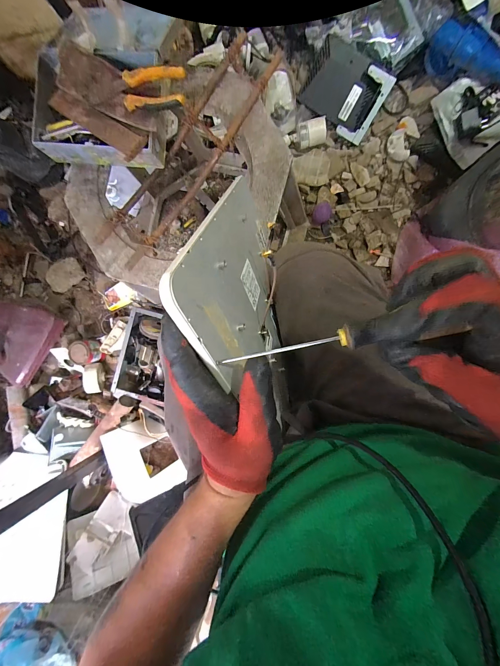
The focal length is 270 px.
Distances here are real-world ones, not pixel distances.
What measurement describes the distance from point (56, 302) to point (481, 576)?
1.111 meters

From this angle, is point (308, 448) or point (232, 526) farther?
point (308, 448)

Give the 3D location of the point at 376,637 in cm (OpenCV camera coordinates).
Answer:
(7.8, 18.8, 16.7)

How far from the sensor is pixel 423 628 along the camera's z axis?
166 millimetres

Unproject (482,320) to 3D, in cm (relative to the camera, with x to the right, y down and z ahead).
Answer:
(12.9, -0.7, 15.0)

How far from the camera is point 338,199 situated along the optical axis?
0.801m

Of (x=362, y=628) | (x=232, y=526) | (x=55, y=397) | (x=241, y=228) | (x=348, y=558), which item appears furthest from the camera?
(x=55, y=397)

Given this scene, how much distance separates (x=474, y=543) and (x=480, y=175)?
0.800 metres

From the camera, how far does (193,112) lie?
1.558 ft

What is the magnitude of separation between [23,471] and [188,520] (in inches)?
34.21

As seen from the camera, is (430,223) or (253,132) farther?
(430,223)

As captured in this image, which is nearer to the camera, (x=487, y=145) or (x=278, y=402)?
(x=278, y=402)

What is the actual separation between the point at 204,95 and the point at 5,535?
47.95 inches

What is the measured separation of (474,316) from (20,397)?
1.103 meters

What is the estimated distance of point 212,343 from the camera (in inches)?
8.86

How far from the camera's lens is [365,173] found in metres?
0.786

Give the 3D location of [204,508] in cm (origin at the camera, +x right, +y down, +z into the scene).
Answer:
(-4.2, 16.1, 24.8)

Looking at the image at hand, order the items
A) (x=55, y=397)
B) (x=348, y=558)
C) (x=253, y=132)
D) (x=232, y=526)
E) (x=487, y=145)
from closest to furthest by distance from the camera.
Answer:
(x=348, y=558), (x=232, y=526), (x=253, y=132), (x=487, y=145), (x=55, y=397)

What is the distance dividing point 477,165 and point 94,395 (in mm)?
1236

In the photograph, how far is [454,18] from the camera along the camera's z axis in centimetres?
64.4

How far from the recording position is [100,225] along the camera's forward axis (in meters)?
0.510

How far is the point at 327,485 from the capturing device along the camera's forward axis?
0.259 m

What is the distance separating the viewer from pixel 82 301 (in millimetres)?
903
